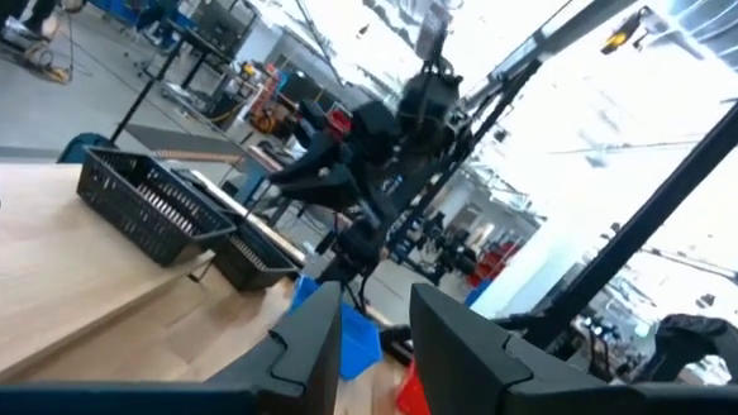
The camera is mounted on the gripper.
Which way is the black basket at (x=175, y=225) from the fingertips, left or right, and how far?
left: 7.6 inches
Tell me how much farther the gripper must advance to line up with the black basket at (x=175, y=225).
12.3 inches
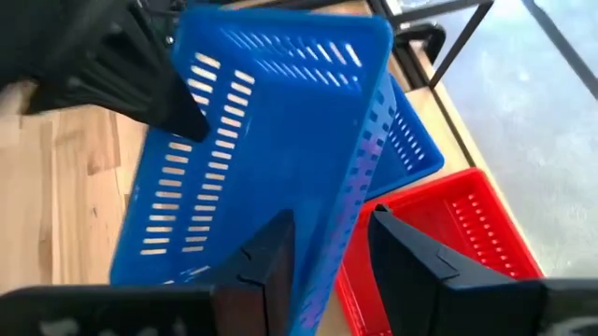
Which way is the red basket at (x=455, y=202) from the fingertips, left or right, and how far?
right: 5.6 inches
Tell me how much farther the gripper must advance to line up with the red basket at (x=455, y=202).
7.0 inches
